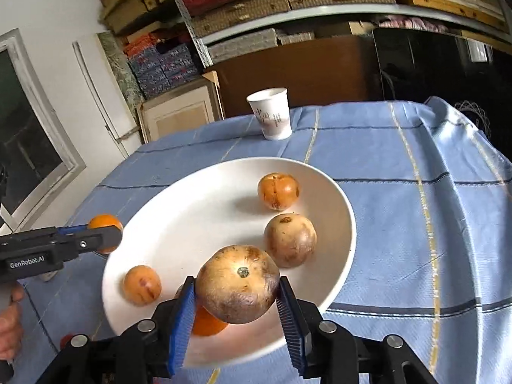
Prompt: In a depth image where larger numbers mean farther from the camera, which would have the larger value, the mottled tan fruit at 236,284 or the paper cup?
Response: The paper cup.

Prompt: If a point cloud filter discards everything beyond a cutoff distance, which of the paper cup or the mottled tan fruit at 236,284 could survive while the other is cut?
Response: The mottled tan fruit.

